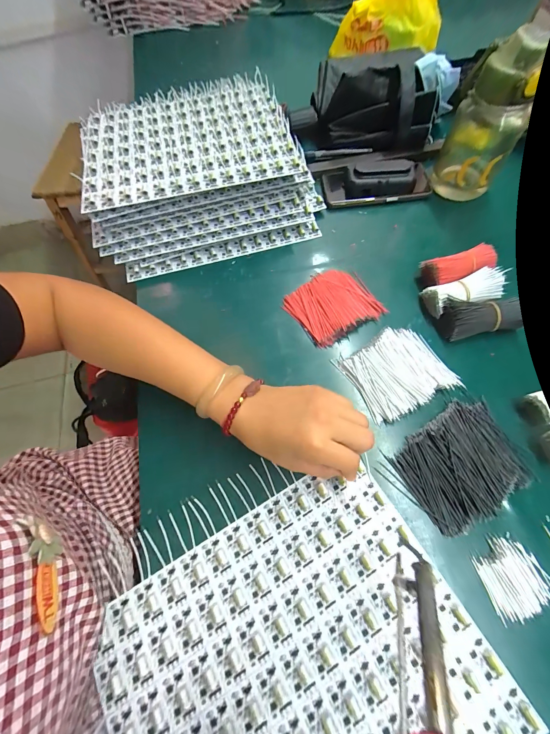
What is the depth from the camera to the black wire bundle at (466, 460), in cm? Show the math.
Edge pixels: (414, 504), (504, 433)
Actual span parallel to the image plane ~ 11.5 cm
Span in pixels = sqrt((504 - 414)**2 + (504 - 433)**2) = 115 px
Focal length ~ 300 px
Depth = focal length * actual span / span in pixels = 300 * 11.5 / 115 = 30.0 cm
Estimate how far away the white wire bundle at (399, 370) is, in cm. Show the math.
Edge pixels: (374, 423), (453, 372)
Actual span parallel to the image plane ~ 10.8 cm
Span in pixels = sqrt((453 - 374)**2 + (423 - 372)**2) = 94 px
Depth = focal length * actual span / span in pixels = 300 * 10.8 / 94 = 34.5 cm
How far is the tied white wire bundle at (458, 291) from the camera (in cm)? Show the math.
Edge pixels: (421, 299), (508, 270)
Actual span parallel to the image plane ~ 11.5 cm
Span in pixels = sqrt((508 - 421)**2 + (299 - 270)**2) = 92 px
Depth = focal length * actual span / span in pixels = 300 * 11.5 / 92 = 37.5 cm
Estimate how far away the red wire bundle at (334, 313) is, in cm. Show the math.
Edge pixels: (302, 327), (363, 285)
Actual span parallel to the image plane ~ 9.7 cm
Span in pixels = sqrt((363 - 302)**2 + (327 - 285)**2) = 74 px
Depth = focal length * actual span / span in pixels = 300 * 9.7 / 74 = 39.3 cm
